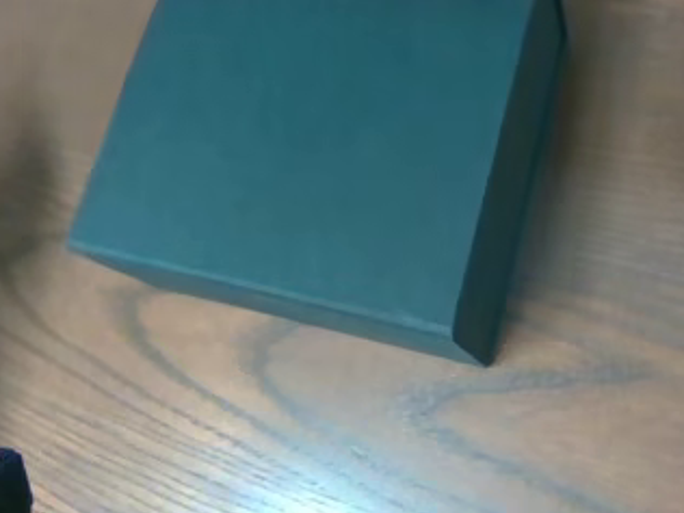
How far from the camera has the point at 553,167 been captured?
35.0 centimetres

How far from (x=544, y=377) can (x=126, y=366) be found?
0.783 ft

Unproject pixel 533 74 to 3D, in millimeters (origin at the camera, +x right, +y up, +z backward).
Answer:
(85, 81, -309)

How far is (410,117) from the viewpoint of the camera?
11.56 inches

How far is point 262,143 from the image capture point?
1.049ft

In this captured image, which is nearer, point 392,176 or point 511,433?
point 392,176

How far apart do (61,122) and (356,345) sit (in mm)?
281

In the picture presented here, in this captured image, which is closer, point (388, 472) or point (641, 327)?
point (641, 327)

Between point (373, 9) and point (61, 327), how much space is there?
0.277 meters

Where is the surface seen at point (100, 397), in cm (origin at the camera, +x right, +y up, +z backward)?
(-14.2, -8.2, -41.8)

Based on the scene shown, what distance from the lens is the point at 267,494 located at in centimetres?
36.1

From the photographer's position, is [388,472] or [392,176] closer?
[392,176]

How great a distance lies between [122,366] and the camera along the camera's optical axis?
16.45 inches

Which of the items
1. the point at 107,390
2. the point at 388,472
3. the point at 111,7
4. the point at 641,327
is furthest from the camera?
the point at 111,7

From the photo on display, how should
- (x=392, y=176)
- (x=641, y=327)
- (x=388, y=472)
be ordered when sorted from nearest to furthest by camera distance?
(x=392, y=176) → (x=641, y=327) → (x=388, y=472)

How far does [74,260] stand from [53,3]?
0.219 meters

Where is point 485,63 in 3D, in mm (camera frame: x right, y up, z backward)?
(60, 80, -287)

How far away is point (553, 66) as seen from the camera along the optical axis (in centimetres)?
34.4

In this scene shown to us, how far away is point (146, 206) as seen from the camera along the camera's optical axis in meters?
0.336

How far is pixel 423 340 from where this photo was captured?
295 mm

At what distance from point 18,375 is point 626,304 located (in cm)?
36.1

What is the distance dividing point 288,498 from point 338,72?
0.210m

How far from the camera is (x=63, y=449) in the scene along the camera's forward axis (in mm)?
417
